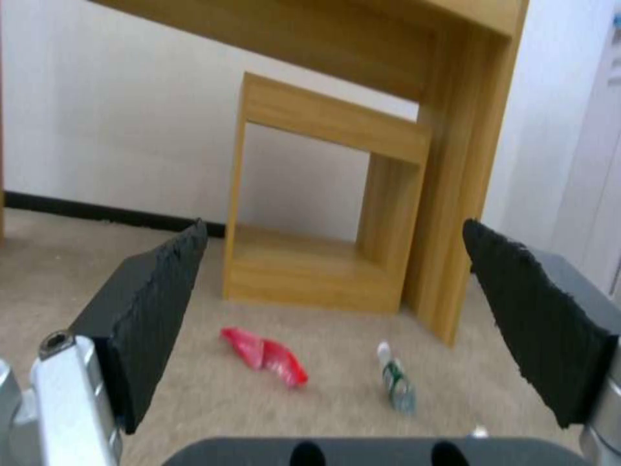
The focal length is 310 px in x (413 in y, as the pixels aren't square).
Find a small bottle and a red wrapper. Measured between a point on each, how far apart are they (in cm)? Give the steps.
Small bottle: at (396, 382), depth ~ 65.9 cm
Red wrapper: at (264, 355), depth ~ 68.2 cm
Gap in the image plane ~ 28.4 cm
Depth gap = 68.2 - 65.9 = 2.3 cm
Straight-line distance = sqrt(gap in the image plane**2 + depth gap**2) = sqrt(28.4**2 + 2.3**2) = 28.5 cm
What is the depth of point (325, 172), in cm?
142.8
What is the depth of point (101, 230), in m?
1.136
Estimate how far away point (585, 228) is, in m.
1.316
